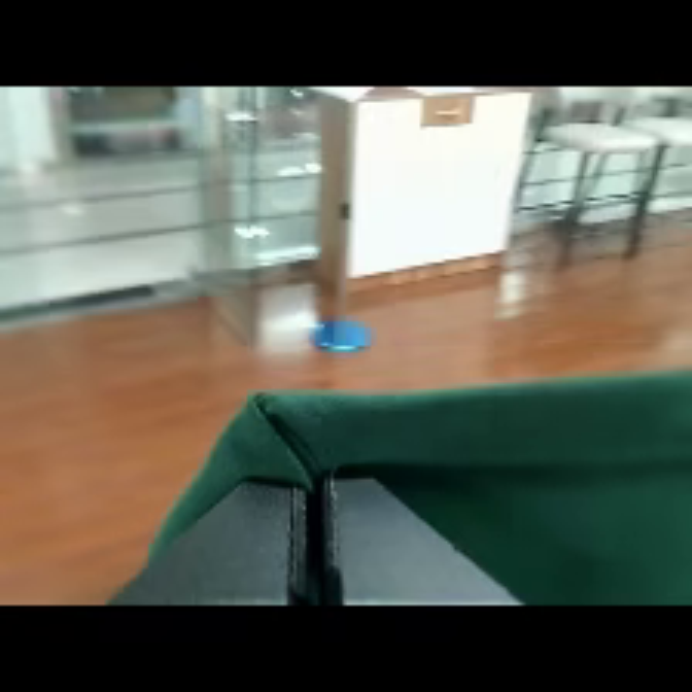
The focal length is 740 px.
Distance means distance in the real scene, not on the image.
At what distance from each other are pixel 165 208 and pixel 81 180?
1.284 ft

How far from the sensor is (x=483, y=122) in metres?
3.518

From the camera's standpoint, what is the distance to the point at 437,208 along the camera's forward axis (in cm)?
361.6

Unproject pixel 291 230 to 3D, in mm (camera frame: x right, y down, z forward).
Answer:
(-143, -597, 3465)

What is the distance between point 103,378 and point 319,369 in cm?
80.7

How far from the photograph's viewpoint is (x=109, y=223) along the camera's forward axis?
3.318 metres

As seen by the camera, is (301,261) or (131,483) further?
(301,261)

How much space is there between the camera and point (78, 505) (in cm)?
207.4

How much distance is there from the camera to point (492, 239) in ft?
12.829

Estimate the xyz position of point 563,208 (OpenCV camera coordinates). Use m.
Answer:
(1.396, -0.867, 4.294)

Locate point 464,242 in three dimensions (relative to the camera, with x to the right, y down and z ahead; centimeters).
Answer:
(73.1, -59.5, 381.7)

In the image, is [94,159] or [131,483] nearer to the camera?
[131,483]

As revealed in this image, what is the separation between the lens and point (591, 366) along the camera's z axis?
2.993m

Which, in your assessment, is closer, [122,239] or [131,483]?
[131,483]

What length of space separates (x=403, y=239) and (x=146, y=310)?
1.259 m

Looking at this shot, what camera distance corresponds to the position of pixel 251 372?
2814mm

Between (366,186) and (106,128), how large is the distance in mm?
1145

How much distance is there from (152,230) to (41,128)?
2.111ft

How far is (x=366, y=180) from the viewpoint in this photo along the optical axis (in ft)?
10.856

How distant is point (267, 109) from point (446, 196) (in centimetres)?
99.6

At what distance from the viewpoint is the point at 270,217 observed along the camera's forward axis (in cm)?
337.3
